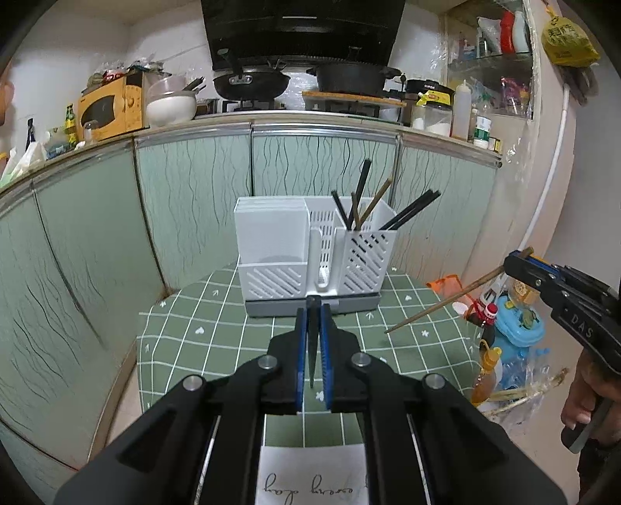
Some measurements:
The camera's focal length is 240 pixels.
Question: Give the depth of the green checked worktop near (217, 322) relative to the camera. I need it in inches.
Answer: 15 in

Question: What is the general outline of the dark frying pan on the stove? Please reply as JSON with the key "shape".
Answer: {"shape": "round"}

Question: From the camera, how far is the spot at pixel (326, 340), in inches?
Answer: 4 in

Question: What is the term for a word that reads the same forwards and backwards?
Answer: A palindrome

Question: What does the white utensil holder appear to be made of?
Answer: The white utensil holder appears to be made of plastic.

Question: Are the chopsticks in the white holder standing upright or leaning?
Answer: The chopsticks in the white holder are leaning at an angle.

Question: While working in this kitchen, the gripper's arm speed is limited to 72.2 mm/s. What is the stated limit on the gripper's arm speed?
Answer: 72.2 mm/s

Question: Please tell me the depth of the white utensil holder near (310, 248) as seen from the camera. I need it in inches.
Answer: 14 in

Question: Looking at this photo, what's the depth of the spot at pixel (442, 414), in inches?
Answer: 2 in

